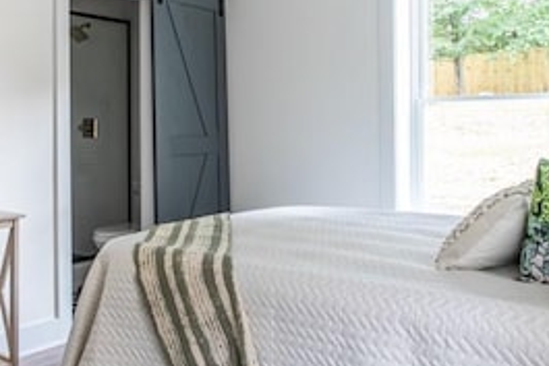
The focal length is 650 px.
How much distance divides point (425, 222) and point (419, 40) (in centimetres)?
176

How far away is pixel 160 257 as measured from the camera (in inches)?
83.6

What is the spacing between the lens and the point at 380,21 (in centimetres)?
405

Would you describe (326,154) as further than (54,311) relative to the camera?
Yes

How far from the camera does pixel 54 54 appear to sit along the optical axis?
341cm

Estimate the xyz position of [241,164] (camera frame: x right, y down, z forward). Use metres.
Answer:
(-0.26, -0.14, 4.71)

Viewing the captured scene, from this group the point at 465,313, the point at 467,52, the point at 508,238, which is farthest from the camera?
the point at 467,52

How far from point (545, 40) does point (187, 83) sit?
210 cm

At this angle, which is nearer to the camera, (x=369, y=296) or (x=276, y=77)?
(x=369, y=296)

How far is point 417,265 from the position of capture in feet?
6.48

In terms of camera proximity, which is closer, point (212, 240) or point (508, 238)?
point (508, 238)

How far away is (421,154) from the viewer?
163 inches

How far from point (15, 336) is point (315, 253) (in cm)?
164

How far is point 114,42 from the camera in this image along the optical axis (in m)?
5.41

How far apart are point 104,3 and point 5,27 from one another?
87.1 inches

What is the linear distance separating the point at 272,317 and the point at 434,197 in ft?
8.14

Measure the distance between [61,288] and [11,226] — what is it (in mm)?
765

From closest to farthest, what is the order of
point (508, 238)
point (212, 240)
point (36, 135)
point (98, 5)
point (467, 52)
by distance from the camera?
point (508, 238) < point (212, 240) < point (36, 135) < point (467, 52) < point (98, 5)

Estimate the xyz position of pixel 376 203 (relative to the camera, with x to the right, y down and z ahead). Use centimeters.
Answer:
(59, 11, 414)

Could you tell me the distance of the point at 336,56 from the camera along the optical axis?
4.23 m

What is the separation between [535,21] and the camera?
3730mm

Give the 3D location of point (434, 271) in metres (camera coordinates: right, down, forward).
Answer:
(0.42, 0.23, 1.90)

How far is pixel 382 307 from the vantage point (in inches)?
67.1
